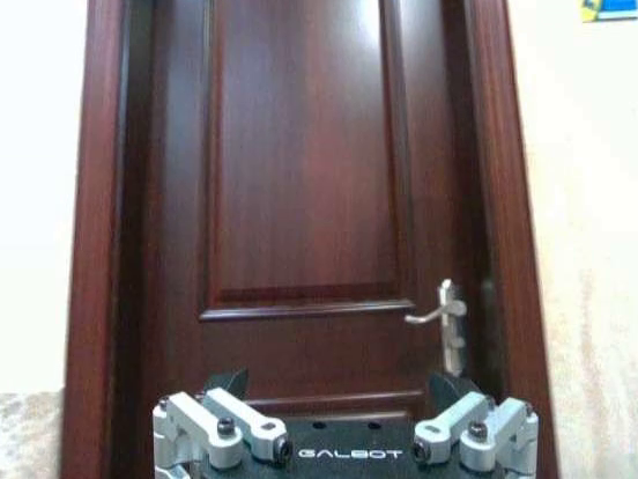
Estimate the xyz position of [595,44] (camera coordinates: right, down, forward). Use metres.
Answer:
(0.544, -0.287, 0.743)

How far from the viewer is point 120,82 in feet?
2.37

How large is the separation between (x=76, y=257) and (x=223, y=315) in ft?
0.88

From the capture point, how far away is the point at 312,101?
83.1 centimetres

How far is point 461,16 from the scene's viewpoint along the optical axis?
80.2 centimetres

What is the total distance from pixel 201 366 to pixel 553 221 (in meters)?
0.69

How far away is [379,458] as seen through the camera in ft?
0.39

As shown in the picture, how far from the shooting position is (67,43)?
74.7cm

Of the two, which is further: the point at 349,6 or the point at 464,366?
the point at 349,6

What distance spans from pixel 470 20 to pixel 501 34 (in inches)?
2.57

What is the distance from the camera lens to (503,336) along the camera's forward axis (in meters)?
0.65

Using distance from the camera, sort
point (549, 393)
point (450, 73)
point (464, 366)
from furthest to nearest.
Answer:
point (450, 73), point (464, 366), point (549, 393)

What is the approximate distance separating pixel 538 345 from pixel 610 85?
1.363 feet

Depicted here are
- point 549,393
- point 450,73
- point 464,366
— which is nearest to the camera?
point 549,393

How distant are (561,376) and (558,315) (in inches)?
3.09

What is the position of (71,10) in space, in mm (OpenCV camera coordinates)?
(-498, -343, 761)

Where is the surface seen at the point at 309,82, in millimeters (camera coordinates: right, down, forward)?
(-22, -260, 840)

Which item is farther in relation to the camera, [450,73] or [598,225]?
[450,73]

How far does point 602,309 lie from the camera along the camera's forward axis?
2.141 feet

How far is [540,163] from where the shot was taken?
699 millimetres

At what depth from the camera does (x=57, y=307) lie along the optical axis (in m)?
0.65

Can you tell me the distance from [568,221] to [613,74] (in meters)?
0.25
